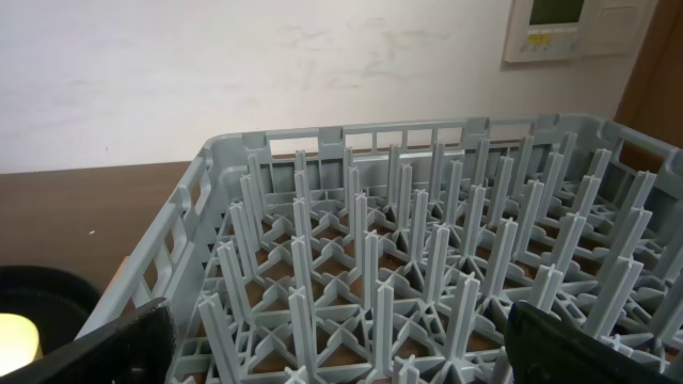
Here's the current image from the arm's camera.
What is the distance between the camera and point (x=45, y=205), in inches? Roughly 19.7 in from the viewpoint.
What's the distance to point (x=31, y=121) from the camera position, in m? It's about 0.559 m away.
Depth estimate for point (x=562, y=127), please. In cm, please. Roughly 47.1 cm from the viewpoint.
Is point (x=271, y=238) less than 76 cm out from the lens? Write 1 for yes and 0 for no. 1
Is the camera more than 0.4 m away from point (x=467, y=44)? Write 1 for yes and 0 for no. 1
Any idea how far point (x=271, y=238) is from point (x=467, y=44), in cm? I'd say 45.7 cm.
